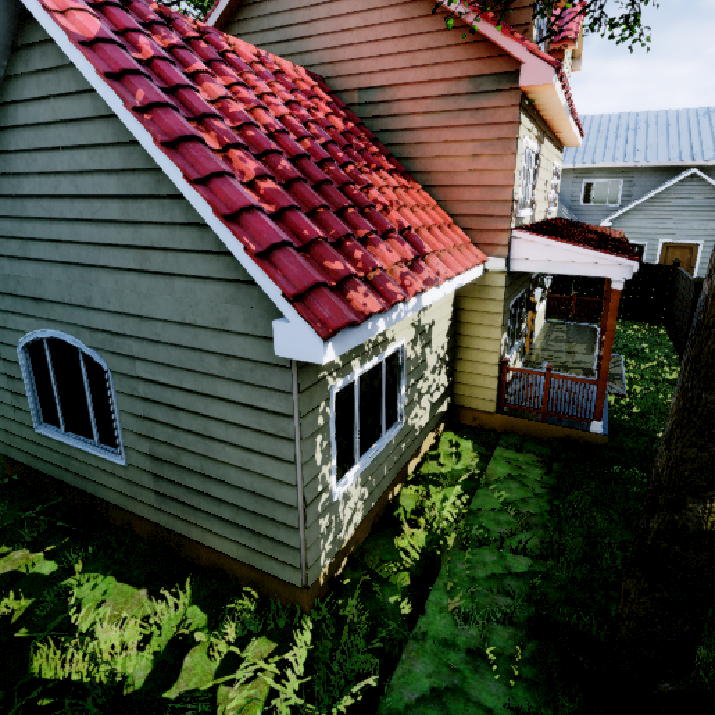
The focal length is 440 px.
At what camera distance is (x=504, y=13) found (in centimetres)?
677

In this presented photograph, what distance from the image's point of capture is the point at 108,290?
5.12m

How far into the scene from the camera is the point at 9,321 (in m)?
6.37

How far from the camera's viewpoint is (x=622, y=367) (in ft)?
37.1

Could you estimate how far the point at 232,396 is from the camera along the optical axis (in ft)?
15.2

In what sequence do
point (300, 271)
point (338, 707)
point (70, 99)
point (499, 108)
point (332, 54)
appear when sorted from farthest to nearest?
1. point (332, 54)
2. point (499, 108)
3. point (70, 99)
4. point (338, 707)
5. point (300, 271)

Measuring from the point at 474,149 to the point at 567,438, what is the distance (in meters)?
5.47

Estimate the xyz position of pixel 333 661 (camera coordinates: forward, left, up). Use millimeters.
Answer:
(4537, 208, -2899)

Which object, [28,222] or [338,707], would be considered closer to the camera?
[338,707]

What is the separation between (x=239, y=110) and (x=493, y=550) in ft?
20.1

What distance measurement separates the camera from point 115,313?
518cm

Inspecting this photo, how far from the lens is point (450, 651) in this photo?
4.62 metres

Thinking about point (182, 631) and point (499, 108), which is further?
point (499, 108)

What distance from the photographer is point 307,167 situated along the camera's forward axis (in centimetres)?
512

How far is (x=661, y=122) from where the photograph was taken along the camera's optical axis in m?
23.2

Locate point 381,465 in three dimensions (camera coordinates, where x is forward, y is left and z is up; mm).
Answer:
(6240, -343, -1468)

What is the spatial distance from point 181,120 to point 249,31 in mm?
6604

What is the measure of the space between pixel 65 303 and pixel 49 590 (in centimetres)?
332

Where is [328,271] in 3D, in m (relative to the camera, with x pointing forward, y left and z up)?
(4.05, 0.26, 0.80)

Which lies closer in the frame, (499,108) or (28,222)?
(28,222)

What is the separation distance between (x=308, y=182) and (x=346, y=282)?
1.69 meters

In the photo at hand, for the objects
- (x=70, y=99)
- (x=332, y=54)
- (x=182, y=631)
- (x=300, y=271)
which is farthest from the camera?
(x=332, y=54)

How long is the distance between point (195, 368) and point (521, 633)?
14.4 feet
